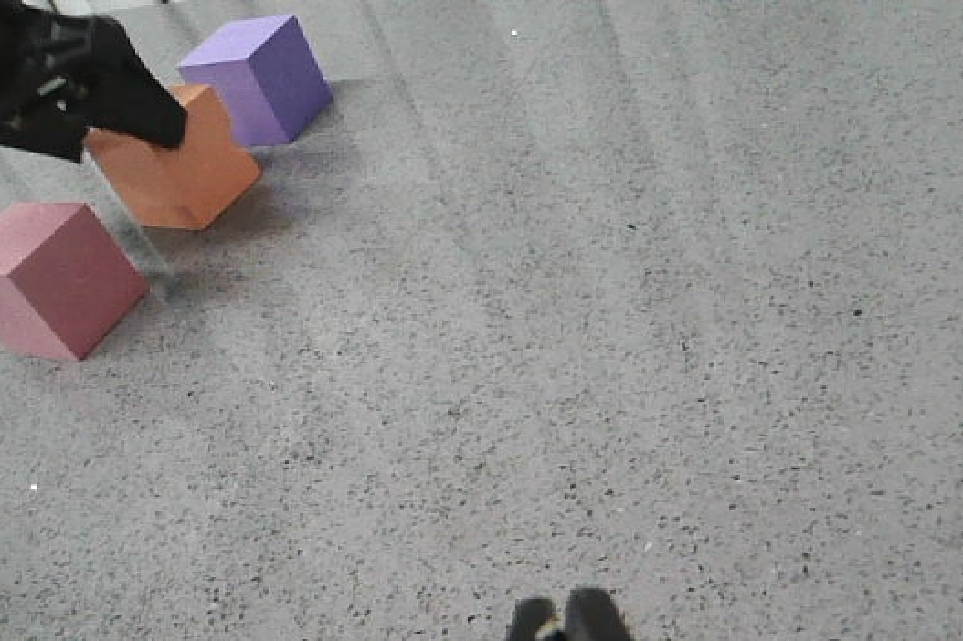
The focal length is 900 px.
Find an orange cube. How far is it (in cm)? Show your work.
Position in the image: (183, 187)
Endpoints: (119, 196), (231, 131)
Size in pixels = √((231 − 119)² + (196 − 131)²) = 129 px
Actual size ≈ 7.9 cm
Depth = focal length × actual size / size in pixels = 900 × 7.9 / 129 = 55.1 cm
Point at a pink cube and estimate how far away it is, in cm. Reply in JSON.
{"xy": [61, 282], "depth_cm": 46.5}
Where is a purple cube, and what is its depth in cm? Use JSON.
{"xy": [260, 64], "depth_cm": 57.0}
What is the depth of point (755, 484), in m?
0.312
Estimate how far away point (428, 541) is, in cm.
33.3
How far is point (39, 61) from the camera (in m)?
0.442
